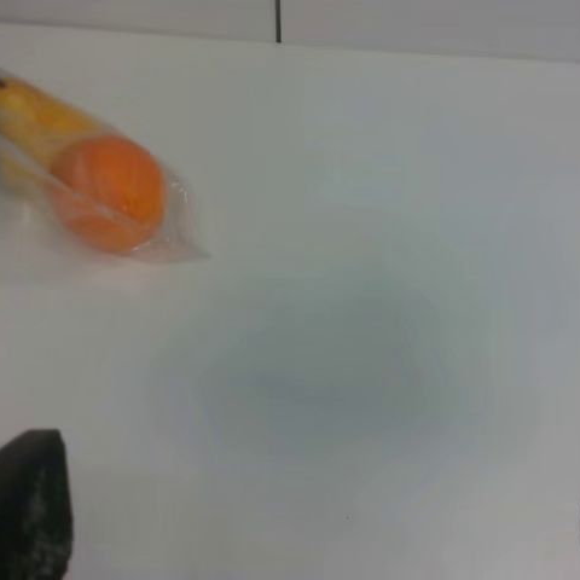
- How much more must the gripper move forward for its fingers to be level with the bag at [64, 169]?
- Something like 38.1 cm.
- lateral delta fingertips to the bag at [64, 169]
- 14.9 cm to the left, approximately.
